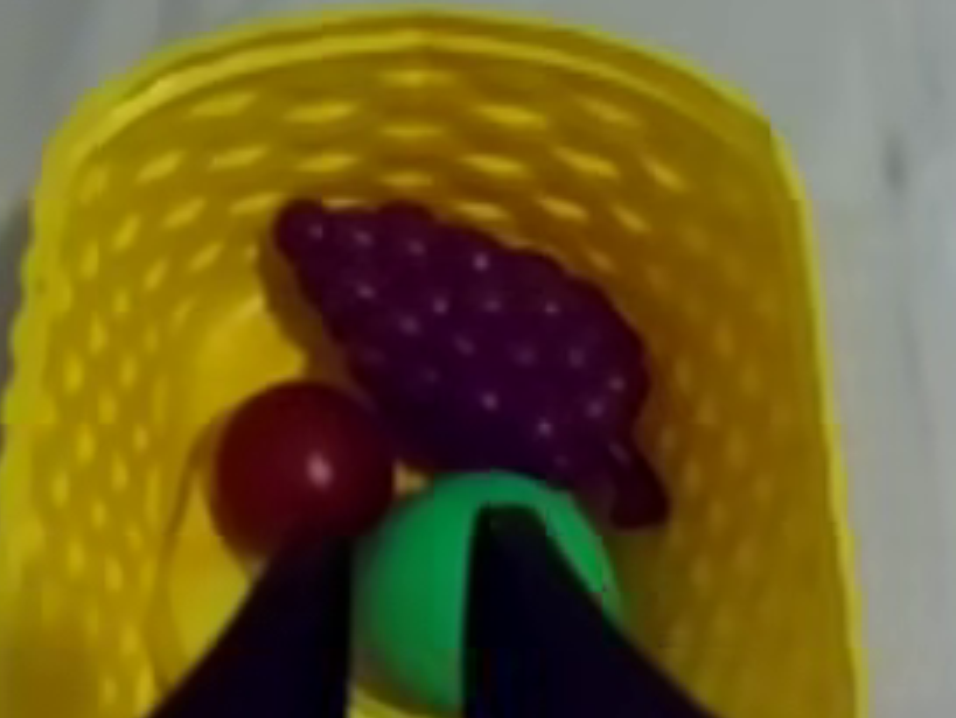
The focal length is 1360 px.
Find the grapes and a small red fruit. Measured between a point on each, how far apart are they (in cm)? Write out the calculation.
Grapes: at (463, 341), depth ≈ 36.7 cm
Small red fruit: at (299, 464), depth ≈ 35.7 cm
Difference across the image ≈ 5.5 cm
Depth difference = 36.7 - 35.7 = 1.0 cm
Total distance = sqrt(difference across the image^2 + depth difference^2) = sqrt(5.5^2 + 1.0^2) = 5.6 cm
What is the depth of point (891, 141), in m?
0.451
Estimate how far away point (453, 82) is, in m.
0.362
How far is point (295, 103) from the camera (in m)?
0.362
